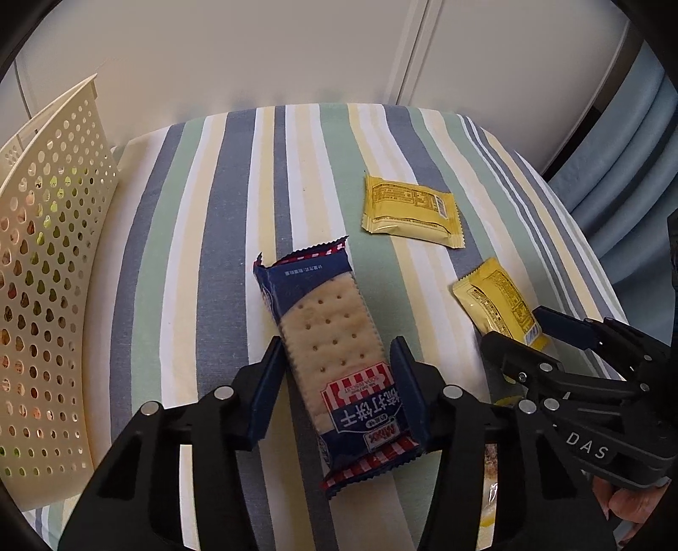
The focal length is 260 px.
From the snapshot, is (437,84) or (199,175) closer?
(199,175)

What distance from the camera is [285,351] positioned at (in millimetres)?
117

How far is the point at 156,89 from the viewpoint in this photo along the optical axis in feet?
0.538

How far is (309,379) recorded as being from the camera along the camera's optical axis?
0.355 ft

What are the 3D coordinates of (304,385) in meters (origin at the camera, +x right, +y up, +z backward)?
(-0.014, -0.046, -0.107)

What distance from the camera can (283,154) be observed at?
20.4 cm

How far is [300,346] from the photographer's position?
11.5 centimetres

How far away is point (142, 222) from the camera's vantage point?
0.511 feet

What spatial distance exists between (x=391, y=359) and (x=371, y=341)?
0.48 inches

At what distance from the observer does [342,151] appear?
214 millimetres

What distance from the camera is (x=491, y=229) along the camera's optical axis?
200 millimetres

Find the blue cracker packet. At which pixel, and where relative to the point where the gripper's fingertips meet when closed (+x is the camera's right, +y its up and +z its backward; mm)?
(334, 360), offset (0, -2, 19)

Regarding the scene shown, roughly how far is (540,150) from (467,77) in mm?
273

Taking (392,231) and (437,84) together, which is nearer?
(392,231)

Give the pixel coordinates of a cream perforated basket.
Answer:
(46, 276)

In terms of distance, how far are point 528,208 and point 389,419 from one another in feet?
0.892

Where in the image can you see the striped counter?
[203, 254]

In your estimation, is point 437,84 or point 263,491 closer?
point 263,491

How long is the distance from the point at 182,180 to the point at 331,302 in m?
0.164

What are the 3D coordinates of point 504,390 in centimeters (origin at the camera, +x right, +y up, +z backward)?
(11.2, -7.5, -13.6)
